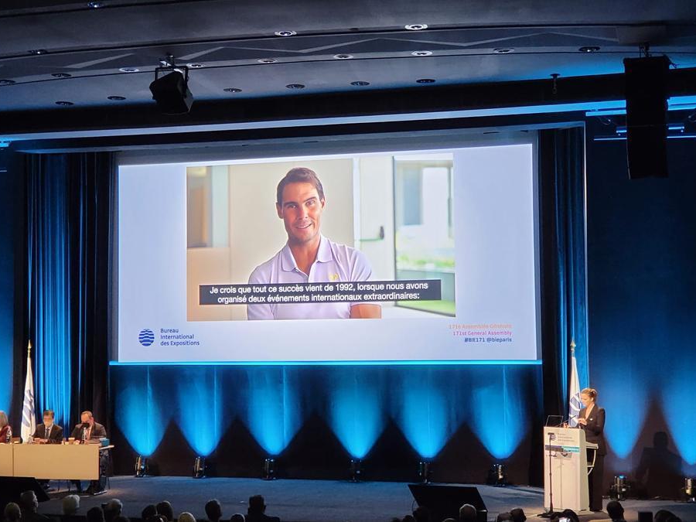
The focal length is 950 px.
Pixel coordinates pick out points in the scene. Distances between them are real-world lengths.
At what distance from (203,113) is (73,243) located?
269 cm

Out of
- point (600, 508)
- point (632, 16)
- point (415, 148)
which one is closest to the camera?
point (632, 16)

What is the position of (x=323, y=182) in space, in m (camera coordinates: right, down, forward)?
(-0.28, -0.90, 10.82)

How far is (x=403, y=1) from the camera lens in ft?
21.8

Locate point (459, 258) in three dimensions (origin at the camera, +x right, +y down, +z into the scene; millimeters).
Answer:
(1221, -25, 10453)

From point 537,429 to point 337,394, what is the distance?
88.7 inches

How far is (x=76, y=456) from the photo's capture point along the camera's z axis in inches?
376

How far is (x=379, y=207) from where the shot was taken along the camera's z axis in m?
10.7

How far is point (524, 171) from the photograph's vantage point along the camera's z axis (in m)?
10.4

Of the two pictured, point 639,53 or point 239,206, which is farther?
point 239,206

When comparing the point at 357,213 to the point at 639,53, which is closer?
the point at 639,53

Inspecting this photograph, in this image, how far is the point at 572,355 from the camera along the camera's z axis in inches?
390

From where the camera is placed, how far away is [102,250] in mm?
11477

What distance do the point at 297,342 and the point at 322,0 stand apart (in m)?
5.05

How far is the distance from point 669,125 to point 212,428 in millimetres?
6040

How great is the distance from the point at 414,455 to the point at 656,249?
11.2 ft

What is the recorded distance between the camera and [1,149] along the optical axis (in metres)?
11.6

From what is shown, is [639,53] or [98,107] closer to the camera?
[639,53]

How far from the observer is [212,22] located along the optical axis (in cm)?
705

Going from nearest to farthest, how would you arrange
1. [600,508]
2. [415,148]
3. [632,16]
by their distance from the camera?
[632,16]
[600,508]
[415,148]

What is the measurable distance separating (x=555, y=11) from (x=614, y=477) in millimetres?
5111

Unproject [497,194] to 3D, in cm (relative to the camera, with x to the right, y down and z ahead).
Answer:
(163, -72, 1041)

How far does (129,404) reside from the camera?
11.4 meters
